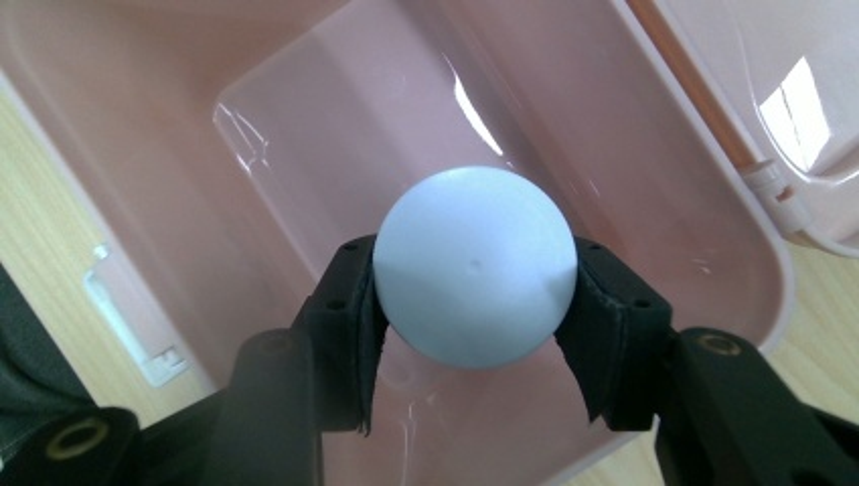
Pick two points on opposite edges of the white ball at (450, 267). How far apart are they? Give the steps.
Real span ≈ 3.8 cm
Edges: (373, 267), (576, 267)
Span in the image = 576 − 373 = 203 px
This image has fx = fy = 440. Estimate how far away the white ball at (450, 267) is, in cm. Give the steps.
Distance from the camera = focal length × real span / span in the image = 440 × 3.8 / 203 = 8.2 cm
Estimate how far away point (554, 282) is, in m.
0.082
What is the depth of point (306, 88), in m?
0.247
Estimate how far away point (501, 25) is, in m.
0.225
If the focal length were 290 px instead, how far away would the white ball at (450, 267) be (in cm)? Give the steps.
Distance from the camera = focal length × real span / span in the image = 290 × 3.8 / 203 = 5.4 cm
